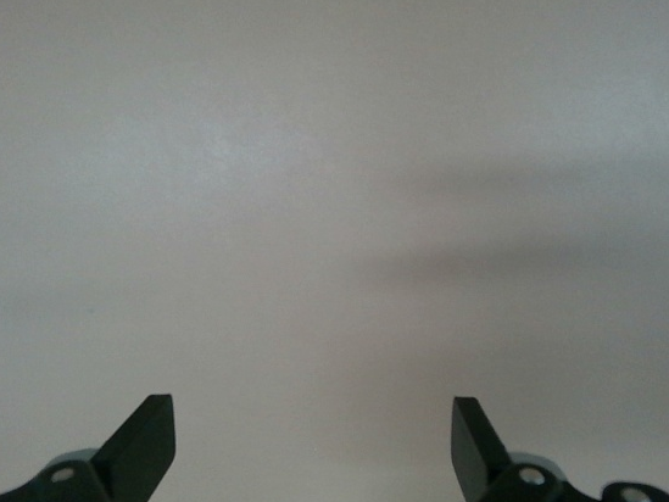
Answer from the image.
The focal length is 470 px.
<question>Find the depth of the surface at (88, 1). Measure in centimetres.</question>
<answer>Approx. 50.4 centimetres</answer>
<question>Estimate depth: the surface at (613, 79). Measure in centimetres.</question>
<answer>Approx. 47.9 centimetres</answer>
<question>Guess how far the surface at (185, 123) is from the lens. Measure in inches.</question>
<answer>Approx. 20.4 inches</answer>
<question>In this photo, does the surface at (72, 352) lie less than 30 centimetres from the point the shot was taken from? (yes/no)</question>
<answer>No</answer>
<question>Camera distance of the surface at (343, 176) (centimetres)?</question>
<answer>Approx. 51.7 centimetres</answer>
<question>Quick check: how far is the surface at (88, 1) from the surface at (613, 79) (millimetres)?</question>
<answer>Approx. 559 millimetres</answer>
